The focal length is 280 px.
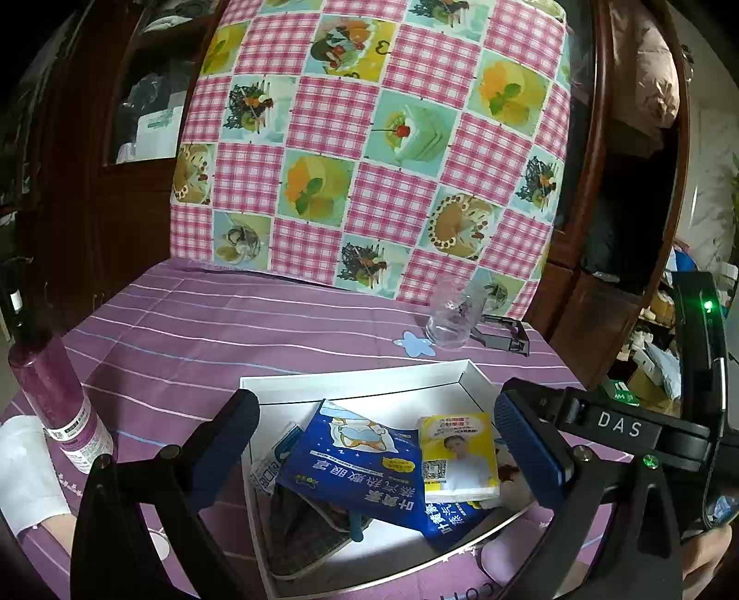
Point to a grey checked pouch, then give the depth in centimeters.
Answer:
[300, 531], 13.0 centimeters

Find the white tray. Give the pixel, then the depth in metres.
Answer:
(360,381), 0.287 metres

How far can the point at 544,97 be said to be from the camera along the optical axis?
0.939 feet

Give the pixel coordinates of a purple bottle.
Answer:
[60,406]

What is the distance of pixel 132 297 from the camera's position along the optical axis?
1.154 ft

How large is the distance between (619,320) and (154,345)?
1036 millimetres

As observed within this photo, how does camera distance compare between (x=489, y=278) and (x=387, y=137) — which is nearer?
(x=387, y=137)

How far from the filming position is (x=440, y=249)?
1.565 feet

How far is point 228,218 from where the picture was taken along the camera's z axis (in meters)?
0.440

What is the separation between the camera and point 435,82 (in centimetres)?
30.5

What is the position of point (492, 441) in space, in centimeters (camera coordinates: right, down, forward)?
(10.0, 11.4, 21.1)

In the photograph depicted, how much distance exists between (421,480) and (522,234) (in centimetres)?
44.0

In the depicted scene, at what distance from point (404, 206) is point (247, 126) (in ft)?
0.961

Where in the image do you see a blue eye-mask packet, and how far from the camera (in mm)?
(356,462), 179 mm

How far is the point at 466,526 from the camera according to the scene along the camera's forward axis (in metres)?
0.173

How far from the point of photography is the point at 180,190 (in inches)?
15.78

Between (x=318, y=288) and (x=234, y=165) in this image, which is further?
(x=318, y=288)

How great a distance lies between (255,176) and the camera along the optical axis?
40.3 cm

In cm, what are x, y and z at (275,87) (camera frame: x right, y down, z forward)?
(-15.6, -34.4, 31.7)

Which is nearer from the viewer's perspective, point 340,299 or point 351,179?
point 351,179

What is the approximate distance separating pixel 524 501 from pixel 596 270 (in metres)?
0.568

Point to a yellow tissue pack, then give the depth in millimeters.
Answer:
[460,455], 203 millimeters
